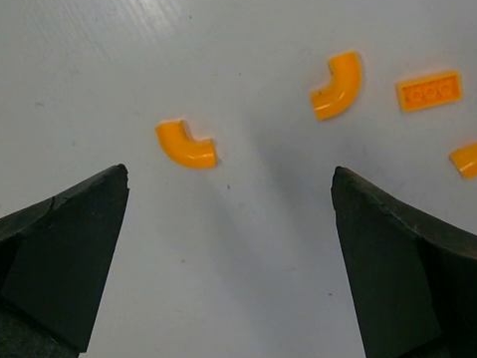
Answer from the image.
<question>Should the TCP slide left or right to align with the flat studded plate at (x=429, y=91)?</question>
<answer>Right</answer>
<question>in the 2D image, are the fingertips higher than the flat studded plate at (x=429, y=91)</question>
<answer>No</answer>
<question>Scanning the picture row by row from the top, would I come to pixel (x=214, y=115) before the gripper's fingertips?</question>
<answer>Yes</answer>
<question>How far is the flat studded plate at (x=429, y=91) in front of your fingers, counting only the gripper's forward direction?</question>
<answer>75 millimeters</answer>
